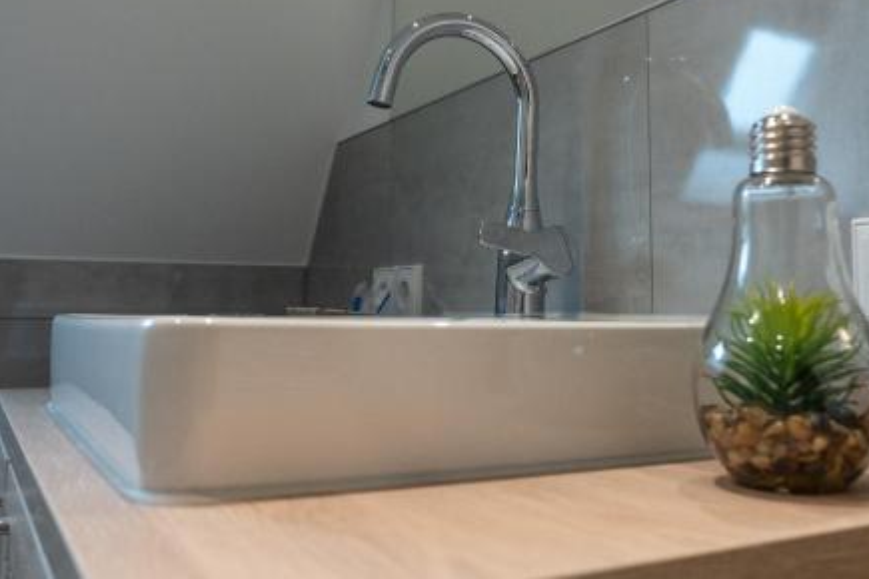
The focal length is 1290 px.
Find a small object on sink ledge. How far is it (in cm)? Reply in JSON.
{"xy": [788, 332], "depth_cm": 68.6}
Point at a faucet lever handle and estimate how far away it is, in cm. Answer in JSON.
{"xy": [532, 248], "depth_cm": 100.1}
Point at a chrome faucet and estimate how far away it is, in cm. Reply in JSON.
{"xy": [524, 218], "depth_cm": 100.8}
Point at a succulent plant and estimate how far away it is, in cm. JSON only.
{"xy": [790, 354], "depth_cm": 68.1}
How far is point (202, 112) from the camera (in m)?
1.442
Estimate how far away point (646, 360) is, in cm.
78.2
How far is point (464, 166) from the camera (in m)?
1.236
